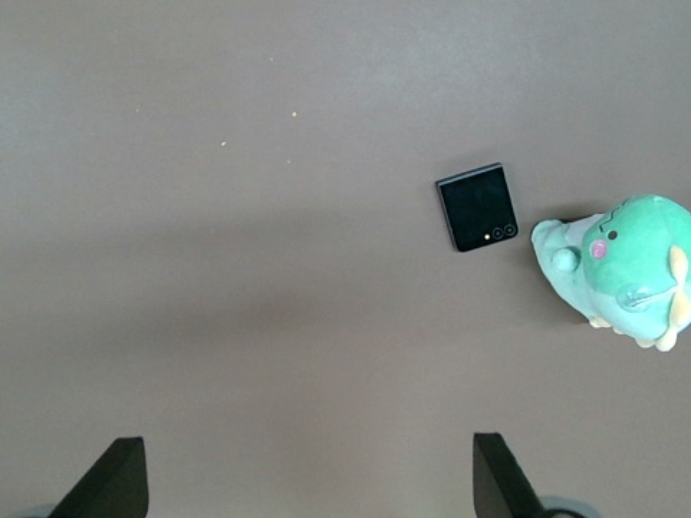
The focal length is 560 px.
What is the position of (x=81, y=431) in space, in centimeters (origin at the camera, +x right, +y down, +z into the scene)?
(-32.2, 21.0, 68.0)

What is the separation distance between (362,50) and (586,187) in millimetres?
283

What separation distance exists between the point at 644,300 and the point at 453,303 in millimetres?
220

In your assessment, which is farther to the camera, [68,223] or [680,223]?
[68,223]

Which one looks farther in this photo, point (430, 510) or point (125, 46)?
point (430, 510)

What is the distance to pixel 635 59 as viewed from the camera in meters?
0.568

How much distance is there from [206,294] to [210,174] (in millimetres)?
138

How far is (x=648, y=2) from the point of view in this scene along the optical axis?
0.555 m

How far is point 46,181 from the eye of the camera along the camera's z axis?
23.96 inches

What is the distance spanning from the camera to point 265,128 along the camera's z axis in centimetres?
59.2

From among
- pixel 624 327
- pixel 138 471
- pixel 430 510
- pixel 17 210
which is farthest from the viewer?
pixel 430 510

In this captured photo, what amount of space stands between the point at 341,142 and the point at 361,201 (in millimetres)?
67

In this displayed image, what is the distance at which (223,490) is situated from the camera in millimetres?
695

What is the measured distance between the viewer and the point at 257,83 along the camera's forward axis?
0.582 metres

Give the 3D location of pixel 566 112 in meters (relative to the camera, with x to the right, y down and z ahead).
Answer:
(0.235, -0.155, 0.582)

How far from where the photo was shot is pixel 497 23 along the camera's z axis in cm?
56.3

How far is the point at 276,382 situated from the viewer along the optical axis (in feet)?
2.165

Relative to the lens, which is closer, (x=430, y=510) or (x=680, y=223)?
(x=680, y=223)

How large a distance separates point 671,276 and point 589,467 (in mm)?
343

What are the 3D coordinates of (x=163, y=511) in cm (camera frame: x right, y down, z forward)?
(-23.0, 31.8, 70.5)

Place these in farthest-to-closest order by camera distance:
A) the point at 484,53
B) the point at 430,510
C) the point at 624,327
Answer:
1. the point at 430,510
2. the point at 484,53
3. the point at 624,327

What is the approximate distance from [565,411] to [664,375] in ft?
0.398

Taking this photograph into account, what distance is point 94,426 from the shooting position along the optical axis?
67.8 cm
